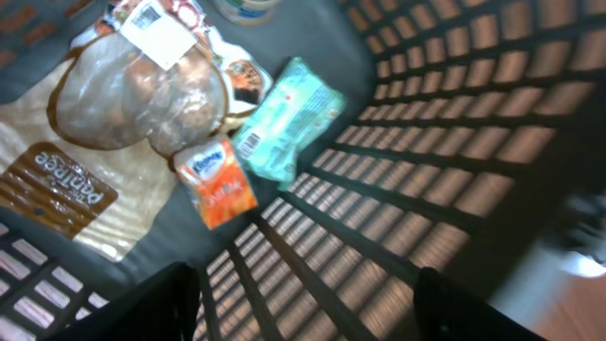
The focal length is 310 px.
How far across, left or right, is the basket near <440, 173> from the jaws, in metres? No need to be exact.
Just about 0.08 m right.
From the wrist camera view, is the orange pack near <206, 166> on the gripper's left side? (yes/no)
Yes
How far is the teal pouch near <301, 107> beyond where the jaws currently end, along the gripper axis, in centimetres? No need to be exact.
Roughly 23 cm.
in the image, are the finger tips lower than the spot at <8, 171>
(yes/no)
Yes.
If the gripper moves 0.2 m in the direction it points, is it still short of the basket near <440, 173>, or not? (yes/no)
No
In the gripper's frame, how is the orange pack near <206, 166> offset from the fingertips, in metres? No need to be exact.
You'd move 0.08 m left, 0.04 m down and 0.17 m forward.
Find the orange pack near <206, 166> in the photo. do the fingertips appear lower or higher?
In the photo, the fingertips appear lower than the orange pack near <206, 166>.
